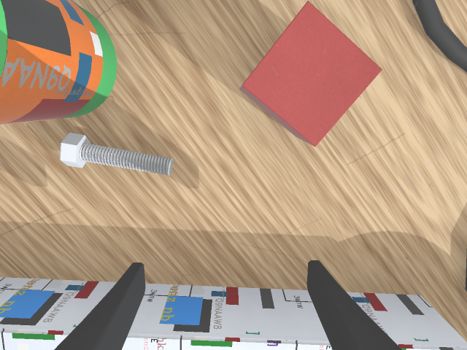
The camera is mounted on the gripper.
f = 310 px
Input: Find the distance between the cube located at x=310, y=76 and the camera. Give it in cm.
Output: 10.2
Input: Distance from camera to the bolt located at x=85, y=151: does it exceed 20 centimetres? Write 1 for yes and 0 for no.
Output: 0
Input: Estimate the distance that separates the bolt located at x=85, y=151 and the cube located at x=310, y=76. Give it in cm.
Output: 9.4
